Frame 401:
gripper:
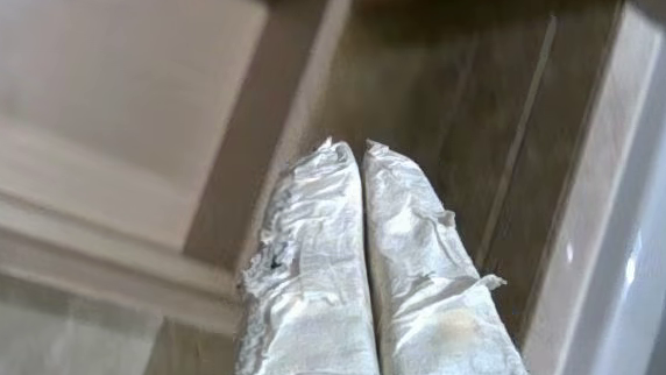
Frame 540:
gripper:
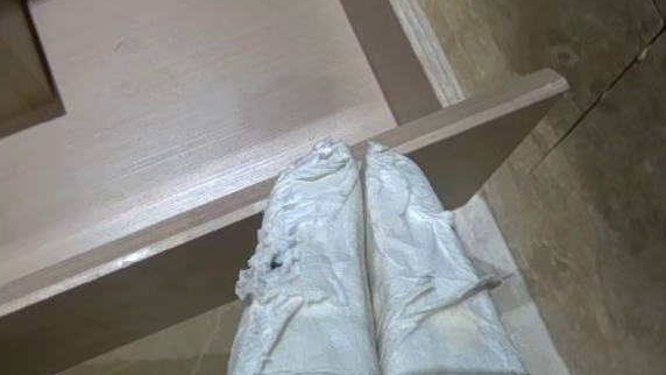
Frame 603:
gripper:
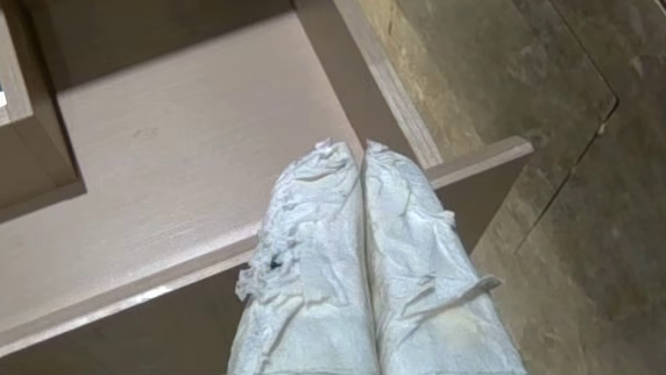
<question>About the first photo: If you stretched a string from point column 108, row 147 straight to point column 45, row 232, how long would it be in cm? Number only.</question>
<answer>17</answer>
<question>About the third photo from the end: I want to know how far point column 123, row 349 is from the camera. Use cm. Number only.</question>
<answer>99</answer>
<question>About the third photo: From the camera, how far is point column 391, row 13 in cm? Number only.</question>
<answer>85</answer>
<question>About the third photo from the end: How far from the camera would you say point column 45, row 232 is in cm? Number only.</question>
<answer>55</answer>
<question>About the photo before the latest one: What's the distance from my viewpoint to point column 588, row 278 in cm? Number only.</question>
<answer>68</answer>
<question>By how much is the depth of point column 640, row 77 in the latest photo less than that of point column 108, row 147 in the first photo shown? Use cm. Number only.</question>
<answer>22</answer>
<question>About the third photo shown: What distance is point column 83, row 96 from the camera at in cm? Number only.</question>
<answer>72</answer>
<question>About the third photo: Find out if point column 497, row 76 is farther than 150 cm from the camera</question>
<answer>no</answer>
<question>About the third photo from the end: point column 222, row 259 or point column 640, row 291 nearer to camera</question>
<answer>point column 640, row 291</answer>
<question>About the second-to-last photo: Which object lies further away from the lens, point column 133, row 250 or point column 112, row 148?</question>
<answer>point column 112, row 148</answer>
